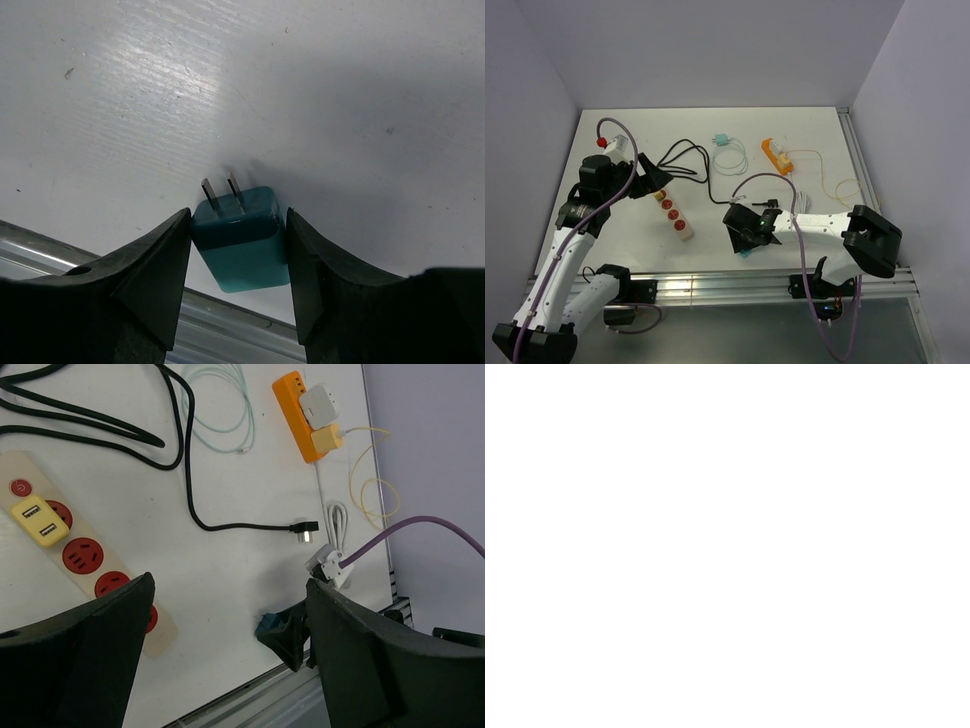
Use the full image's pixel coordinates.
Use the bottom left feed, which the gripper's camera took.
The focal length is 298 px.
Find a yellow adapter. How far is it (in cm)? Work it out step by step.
Position in the image: (37, 519)
Edges: (27, 532), (52, 509)
Size in the image = √((52 − 27)² + (532 − 509)²) = 34 px
Actual size ≈ 2.6 cm
Distance = focal length × actual size / size in the image = 298 × 2.6 / 34 = 22.8 cm
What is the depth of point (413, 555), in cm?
77.4
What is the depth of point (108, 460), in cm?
34.4
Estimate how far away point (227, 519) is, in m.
0.45
